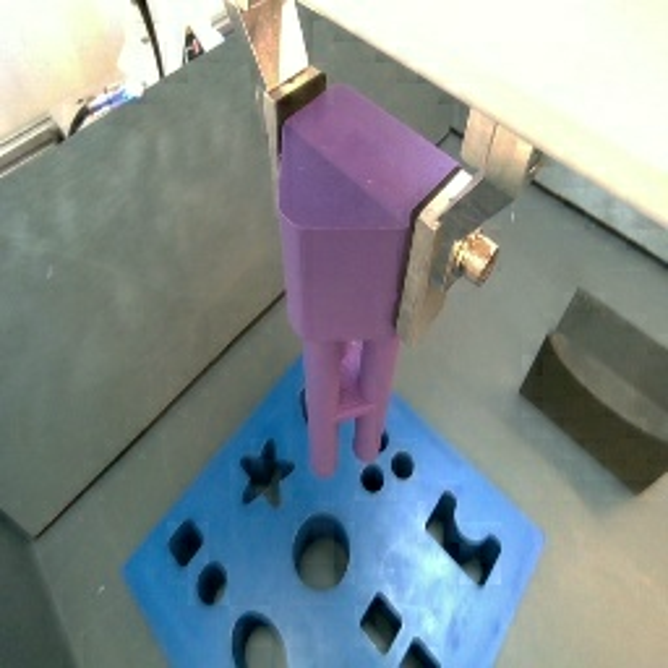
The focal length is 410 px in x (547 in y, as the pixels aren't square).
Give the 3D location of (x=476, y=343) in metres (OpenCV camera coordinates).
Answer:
(0.163, 0.005, 0.444)

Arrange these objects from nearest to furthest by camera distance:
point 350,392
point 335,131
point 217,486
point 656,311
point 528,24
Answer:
point 528,24
point 335,131
point 350,392
point 217,486
point 656,311

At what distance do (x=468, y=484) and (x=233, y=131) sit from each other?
13.89 inches

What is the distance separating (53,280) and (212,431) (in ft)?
0.569

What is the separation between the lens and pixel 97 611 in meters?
0.337

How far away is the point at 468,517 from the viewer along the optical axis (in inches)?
12.20

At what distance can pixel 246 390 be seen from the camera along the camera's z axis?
429 millimetres

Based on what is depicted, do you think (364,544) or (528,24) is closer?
(528,24)

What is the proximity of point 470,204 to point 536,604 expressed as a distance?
1.033ft

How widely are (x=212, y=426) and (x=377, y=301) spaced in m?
0.309

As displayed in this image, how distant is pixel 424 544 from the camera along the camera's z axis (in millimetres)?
303

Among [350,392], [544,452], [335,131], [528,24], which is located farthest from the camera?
[544,452]

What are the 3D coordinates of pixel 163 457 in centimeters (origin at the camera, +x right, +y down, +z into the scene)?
(-15.9, 8.9, 39.8)

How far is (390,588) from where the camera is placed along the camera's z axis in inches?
11.43

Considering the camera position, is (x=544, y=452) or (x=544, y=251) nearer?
(x=544, y=452)

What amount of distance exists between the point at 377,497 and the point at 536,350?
0.233 m

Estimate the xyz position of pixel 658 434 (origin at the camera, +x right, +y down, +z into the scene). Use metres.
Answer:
(0.266, 0.058, 0.323)

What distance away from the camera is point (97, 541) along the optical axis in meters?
0.363

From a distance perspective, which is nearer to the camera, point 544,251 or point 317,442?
point 317,442

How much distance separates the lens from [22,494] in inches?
13.73

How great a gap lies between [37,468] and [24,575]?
6.5cm

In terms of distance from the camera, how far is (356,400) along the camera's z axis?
0.658 feet

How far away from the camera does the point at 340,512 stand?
1.037ft
